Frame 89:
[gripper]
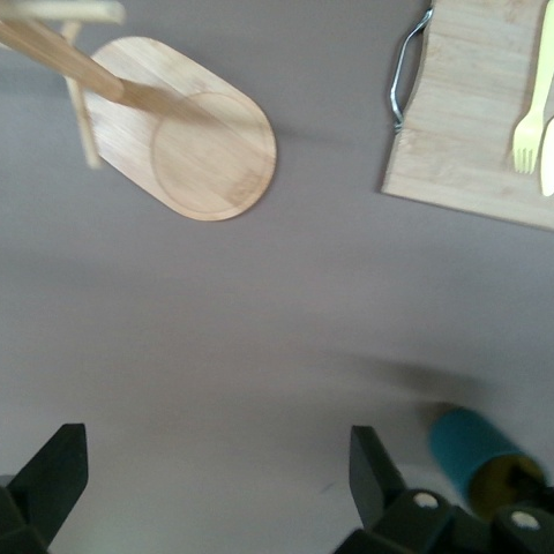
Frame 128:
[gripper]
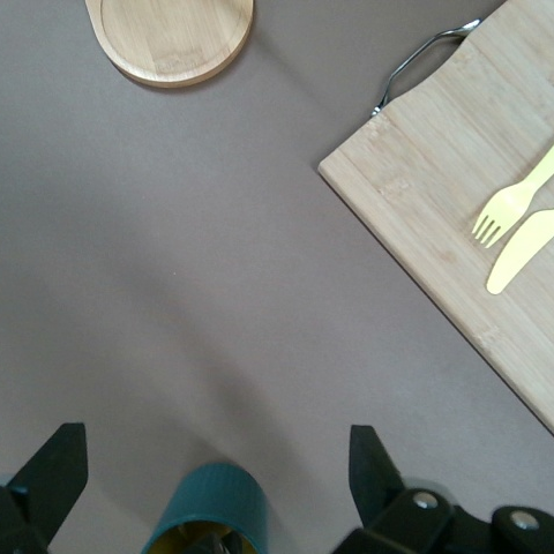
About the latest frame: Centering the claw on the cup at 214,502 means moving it 0.4 in to the left and 3.5 in down.
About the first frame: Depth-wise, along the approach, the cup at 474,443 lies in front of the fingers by 10.5 in.
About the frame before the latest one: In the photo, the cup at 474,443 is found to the right of the gripper.
